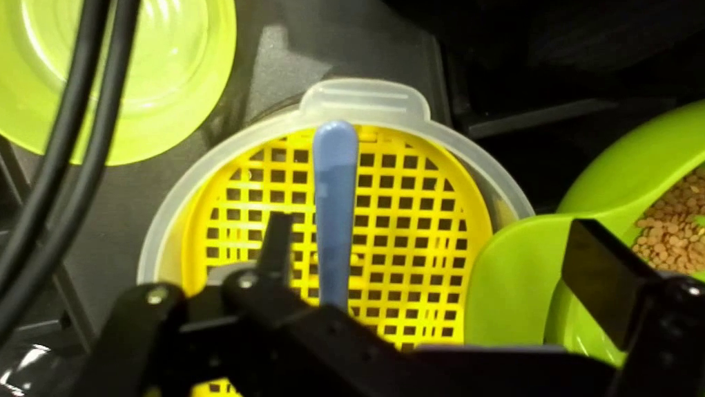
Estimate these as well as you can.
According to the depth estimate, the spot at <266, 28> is 24.6 centimetres from the camera.
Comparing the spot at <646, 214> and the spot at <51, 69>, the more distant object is the spot at <646, 214>.
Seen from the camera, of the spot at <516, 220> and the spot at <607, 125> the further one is the spot at <607, 125>.
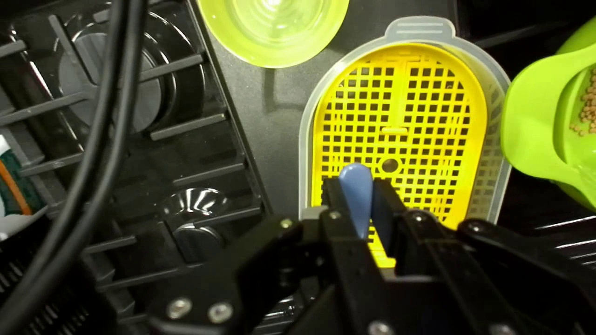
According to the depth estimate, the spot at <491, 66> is 25.9 centimetres from the camera.
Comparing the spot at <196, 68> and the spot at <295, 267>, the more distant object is the spot at <196, 68>.
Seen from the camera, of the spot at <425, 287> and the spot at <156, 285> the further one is the spot at <156, 285>.
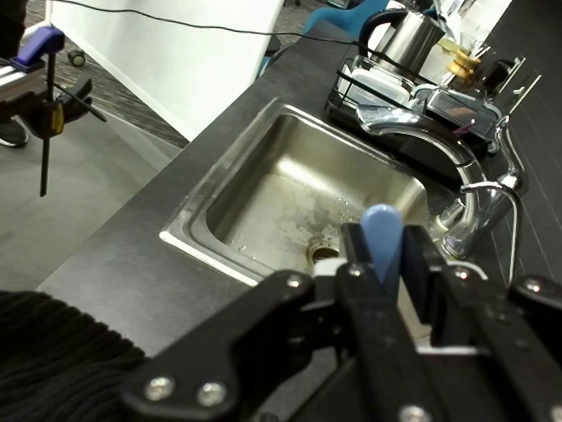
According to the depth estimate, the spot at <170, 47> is 176.3 centimetres from the camera.
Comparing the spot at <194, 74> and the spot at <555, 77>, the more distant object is the spot at <194, 74>.
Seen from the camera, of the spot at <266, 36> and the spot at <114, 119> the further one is the spot at <114, 119>.
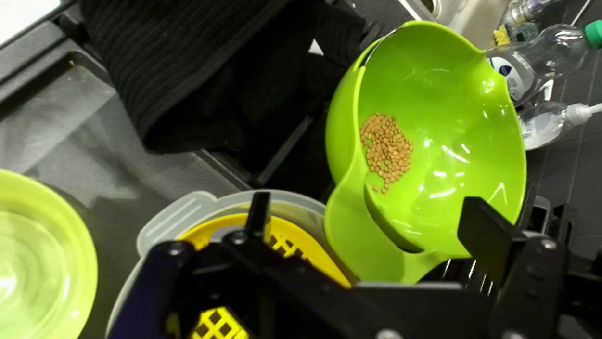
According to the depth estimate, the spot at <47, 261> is 22.2 centimetres from the camera.
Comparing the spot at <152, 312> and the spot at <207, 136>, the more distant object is the spot at <207, 136>.
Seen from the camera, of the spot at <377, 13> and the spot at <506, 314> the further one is the spot at <377, 13>.
